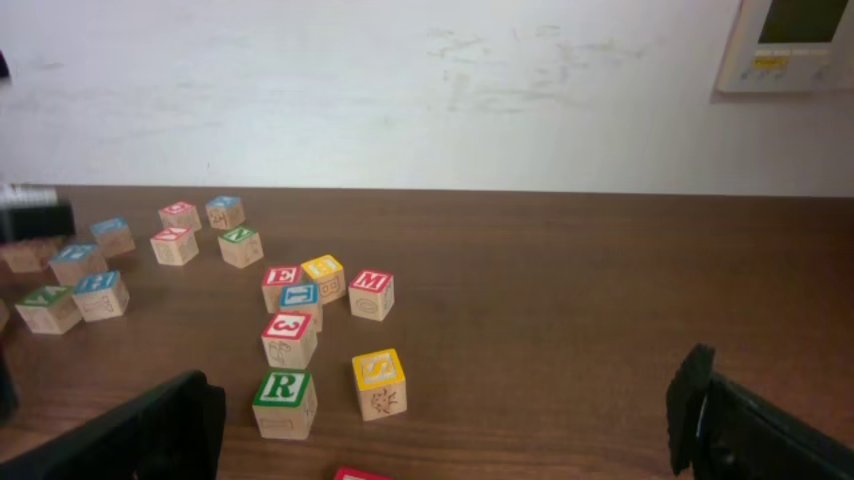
What gripper opening do I need for the yellow block at (378, 368) (mm)? No need to be exact.
30 mm
What's the z-distance of the blue-topped block at (96, 282) from the camera (mm)? No need to be exact.
379 mm
Need depth of the yellow block at (378, 368) from the camera. (Unit: mm) No need to be exact.
289 mm
